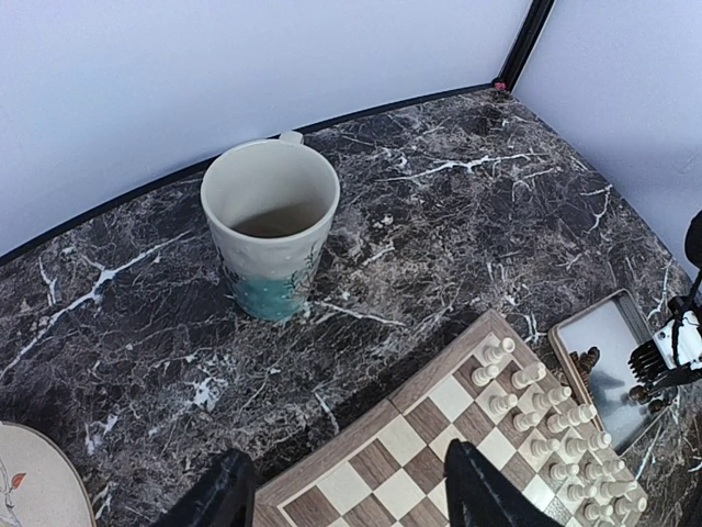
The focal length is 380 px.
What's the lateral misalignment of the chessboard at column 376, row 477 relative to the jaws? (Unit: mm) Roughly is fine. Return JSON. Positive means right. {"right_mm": 23}
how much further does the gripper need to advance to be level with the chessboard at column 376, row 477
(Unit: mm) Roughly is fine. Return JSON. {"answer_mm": 103}
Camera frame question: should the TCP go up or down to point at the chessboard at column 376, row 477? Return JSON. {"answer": "down"}
